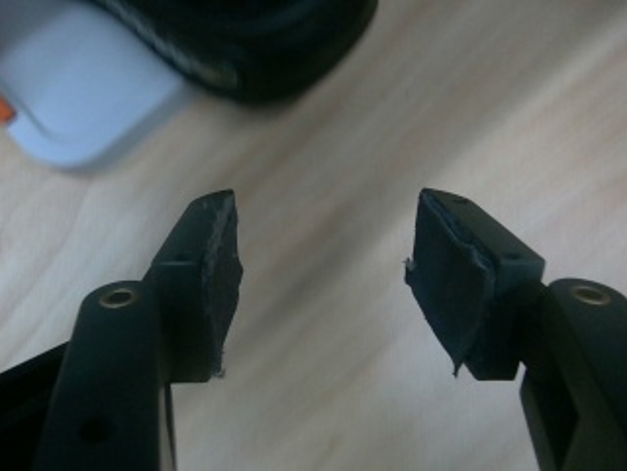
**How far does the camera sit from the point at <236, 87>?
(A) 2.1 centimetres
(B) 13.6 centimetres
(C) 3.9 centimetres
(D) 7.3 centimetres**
B

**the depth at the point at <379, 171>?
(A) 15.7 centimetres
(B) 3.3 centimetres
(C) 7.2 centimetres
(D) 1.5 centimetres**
A

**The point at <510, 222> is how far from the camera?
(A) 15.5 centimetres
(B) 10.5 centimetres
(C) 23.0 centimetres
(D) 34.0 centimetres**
A

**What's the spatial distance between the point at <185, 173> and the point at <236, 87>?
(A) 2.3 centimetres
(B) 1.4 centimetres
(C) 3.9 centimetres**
C

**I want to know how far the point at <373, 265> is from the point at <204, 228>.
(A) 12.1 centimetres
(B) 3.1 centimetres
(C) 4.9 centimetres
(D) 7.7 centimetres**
D

